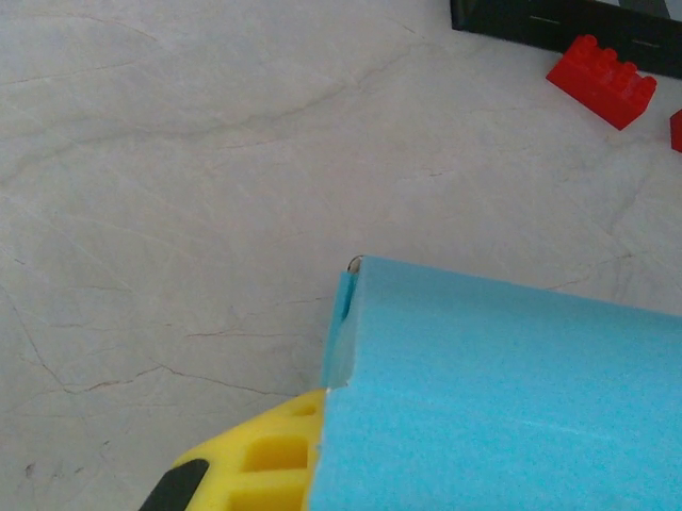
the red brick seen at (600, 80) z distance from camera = 27 cm
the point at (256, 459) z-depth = 7 cm
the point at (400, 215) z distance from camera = 22 cm
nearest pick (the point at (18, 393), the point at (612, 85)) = the point at (18, 393)
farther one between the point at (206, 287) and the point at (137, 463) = the point at (206, 287)
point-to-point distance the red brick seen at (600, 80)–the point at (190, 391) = 31 cm
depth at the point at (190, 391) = 17 cm
